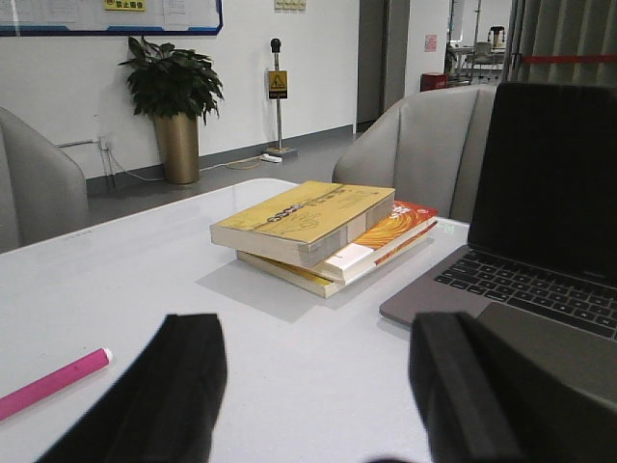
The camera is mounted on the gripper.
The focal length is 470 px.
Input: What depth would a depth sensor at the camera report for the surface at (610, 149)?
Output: About 0.507 meters.
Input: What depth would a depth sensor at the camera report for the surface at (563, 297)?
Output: About 0.495 meters.
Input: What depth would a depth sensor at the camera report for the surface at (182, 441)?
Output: About 0.074 meters.
